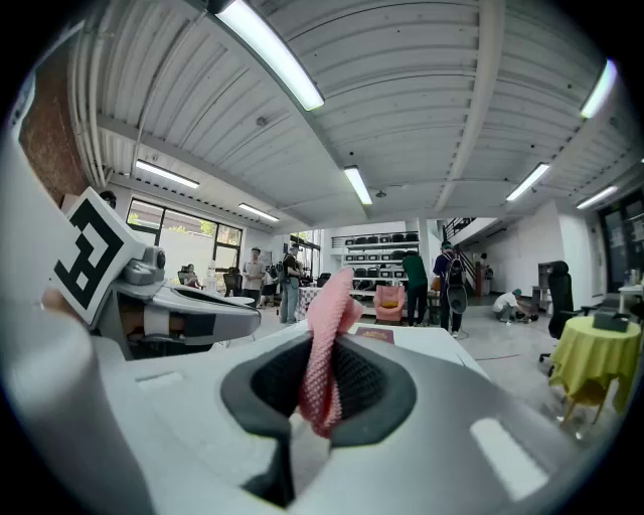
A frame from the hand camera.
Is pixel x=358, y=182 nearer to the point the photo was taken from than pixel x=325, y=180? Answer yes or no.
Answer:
yes
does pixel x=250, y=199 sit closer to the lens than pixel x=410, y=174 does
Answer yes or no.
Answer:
no
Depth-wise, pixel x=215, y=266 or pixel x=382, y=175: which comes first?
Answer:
pixel x=382, y=175
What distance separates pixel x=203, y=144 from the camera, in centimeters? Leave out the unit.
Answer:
167
